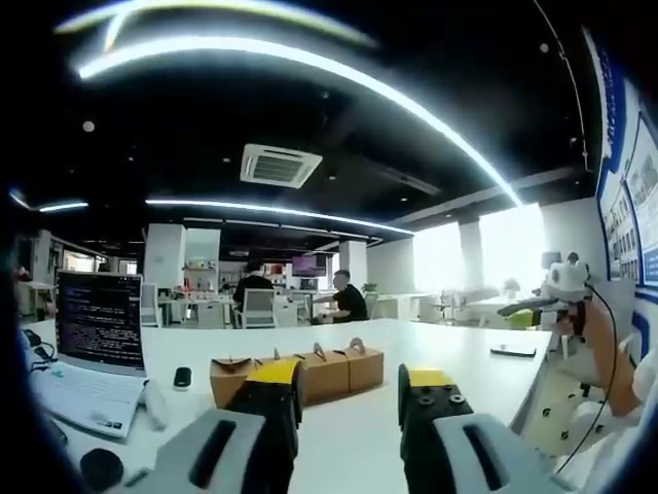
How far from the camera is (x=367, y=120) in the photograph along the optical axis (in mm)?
2116

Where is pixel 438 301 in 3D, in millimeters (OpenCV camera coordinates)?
(2148, 818, 4601)

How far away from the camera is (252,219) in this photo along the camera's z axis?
16.209 ft

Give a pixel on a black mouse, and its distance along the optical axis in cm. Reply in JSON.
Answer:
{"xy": [181, 378], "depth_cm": 36.4}

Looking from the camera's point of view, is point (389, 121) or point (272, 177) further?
point (272, 177)

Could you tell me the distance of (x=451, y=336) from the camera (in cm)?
88.8

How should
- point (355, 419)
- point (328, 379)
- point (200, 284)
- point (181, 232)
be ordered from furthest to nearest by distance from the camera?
1. point (181, 232)
2. point (200, 284)
3. point (328, 379)
4. point (355, 419)

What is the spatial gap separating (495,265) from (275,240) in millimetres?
5478

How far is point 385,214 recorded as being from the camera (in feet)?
16.61

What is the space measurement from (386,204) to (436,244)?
1689 millimetres

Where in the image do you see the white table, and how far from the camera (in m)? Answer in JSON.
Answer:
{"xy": [349, 433], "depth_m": 0.278}

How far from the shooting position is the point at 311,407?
1.201 feet

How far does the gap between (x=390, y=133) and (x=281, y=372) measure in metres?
2.88

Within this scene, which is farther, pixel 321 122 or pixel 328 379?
pixel 321 122

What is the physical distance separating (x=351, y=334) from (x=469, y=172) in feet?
11.68

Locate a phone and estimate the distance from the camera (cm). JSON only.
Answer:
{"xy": [511, 350], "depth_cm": 52.3}

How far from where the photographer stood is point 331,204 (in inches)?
174.78

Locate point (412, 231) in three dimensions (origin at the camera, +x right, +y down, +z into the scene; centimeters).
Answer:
(179.5, -90.3, 548.3)

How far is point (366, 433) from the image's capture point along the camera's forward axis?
0.28 m

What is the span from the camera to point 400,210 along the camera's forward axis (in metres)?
4.84

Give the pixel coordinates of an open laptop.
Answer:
[95, 341]
